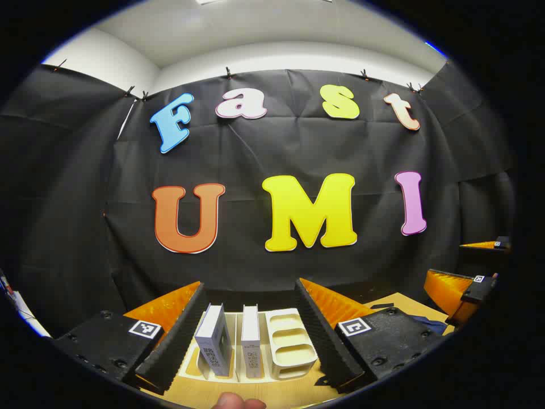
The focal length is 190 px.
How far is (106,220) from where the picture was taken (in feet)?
1.63

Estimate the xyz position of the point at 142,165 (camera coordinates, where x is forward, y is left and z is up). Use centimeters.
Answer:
(54.7, 50.0, 17.9)

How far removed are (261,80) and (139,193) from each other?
74.4 cm

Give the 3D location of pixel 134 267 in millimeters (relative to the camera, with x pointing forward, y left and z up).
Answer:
(515, 541, -286)

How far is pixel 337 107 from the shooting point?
60.1cm

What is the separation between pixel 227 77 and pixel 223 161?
0.50 meters

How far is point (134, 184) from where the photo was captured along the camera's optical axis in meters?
0.54

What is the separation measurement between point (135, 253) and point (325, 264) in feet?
2.32

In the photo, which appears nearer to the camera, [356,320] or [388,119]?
[356,320]

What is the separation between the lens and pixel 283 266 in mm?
560

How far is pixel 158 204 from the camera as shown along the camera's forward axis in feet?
1.78

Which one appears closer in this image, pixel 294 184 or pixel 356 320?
pixel 356 320

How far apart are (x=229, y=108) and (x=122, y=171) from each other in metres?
0.52

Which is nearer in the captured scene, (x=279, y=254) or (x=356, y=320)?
(x=356, y=320)

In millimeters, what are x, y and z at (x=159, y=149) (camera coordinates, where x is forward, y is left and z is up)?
(564, 428, 248)

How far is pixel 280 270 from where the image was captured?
559 millimetres

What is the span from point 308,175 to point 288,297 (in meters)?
0.48

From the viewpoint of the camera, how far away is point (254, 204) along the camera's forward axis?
1.892 feet

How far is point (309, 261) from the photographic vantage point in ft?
1.84

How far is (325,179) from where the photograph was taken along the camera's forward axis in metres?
0.58

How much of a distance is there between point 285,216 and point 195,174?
34.7 cm
